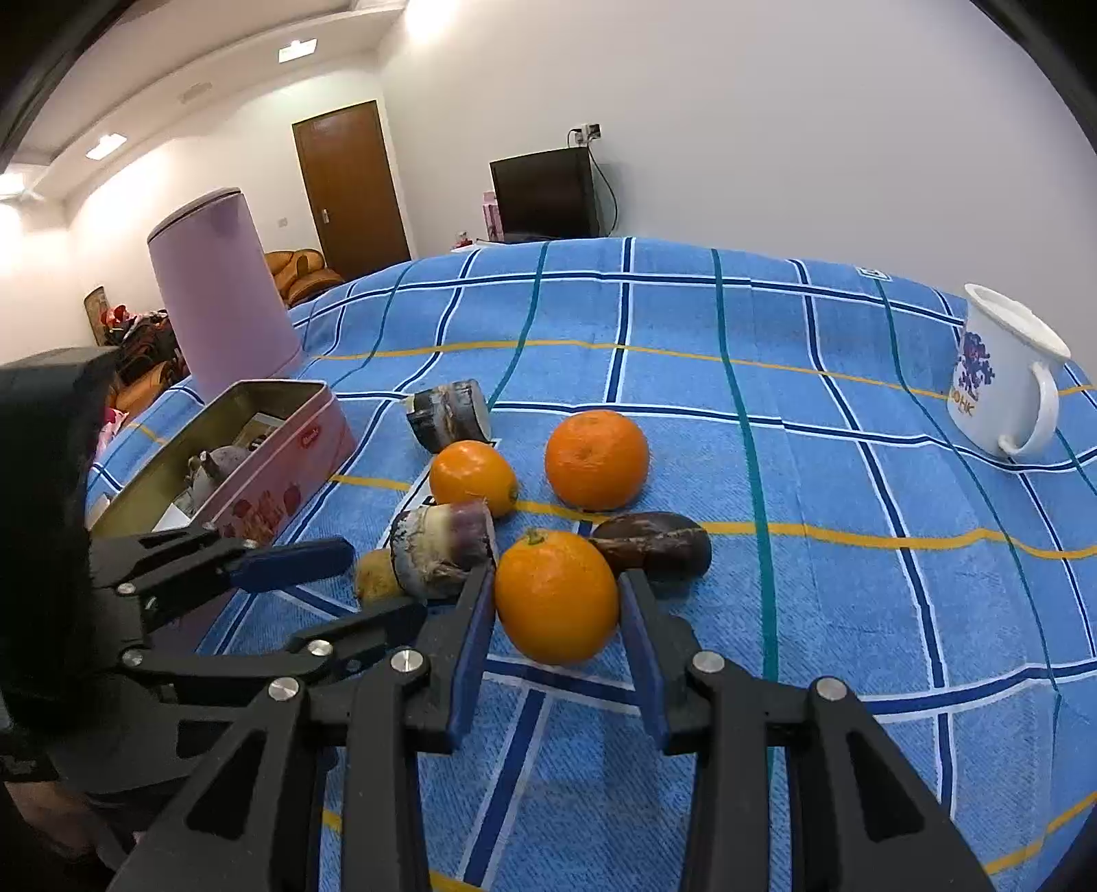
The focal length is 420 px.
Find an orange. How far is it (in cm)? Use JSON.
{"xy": [554, 583], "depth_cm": 10.8}
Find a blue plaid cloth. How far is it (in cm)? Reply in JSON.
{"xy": [561, 788], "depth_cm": 10.1}
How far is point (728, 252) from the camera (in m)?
0.31
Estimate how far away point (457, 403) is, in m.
0.22
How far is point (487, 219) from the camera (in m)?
2.20
